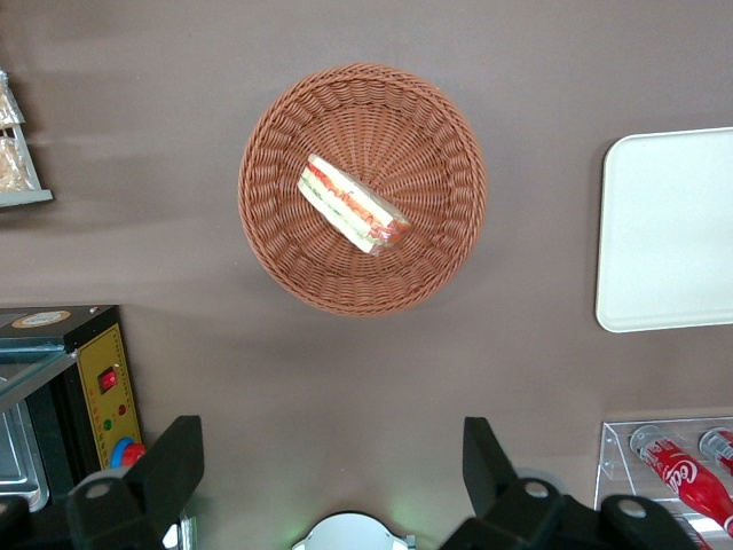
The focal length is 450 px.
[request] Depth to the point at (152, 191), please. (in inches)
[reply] 22.6
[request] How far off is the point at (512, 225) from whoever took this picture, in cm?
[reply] 58.9
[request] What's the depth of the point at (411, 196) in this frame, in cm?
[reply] 56.3
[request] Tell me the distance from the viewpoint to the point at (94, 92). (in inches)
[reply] 21.4
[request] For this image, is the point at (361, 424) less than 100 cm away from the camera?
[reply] Yes
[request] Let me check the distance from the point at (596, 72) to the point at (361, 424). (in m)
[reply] 0.567
